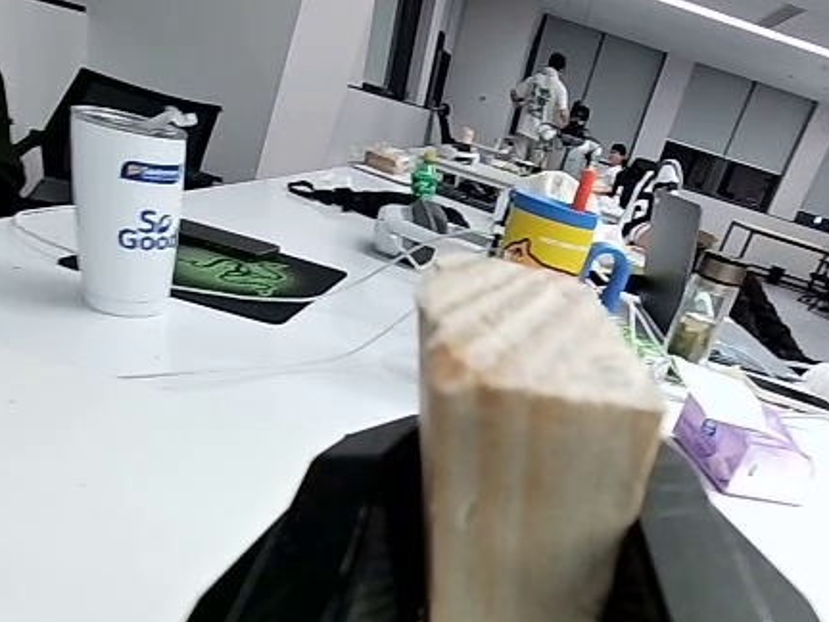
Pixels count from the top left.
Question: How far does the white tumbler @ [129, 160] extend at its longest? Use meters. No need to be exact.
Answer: 0.17m

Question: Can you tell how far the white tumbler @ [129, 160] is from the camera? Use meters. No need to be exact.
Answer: 0.48m

